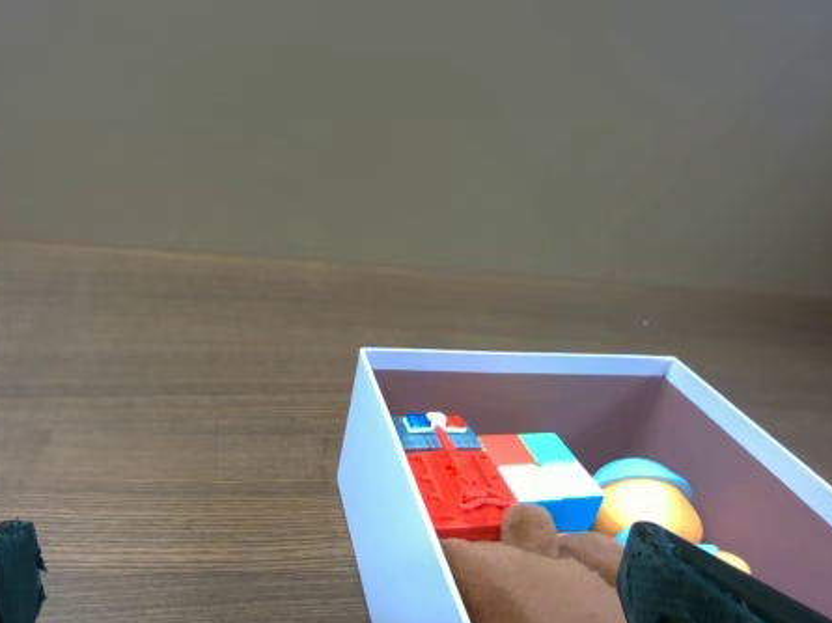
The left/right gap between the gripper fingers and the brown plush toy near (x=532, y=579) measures 0.071 m to the right.
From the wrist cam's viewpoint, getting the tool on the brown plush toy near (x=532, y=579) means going down.
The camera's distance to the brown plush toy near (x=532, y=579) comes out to 0.211 m.
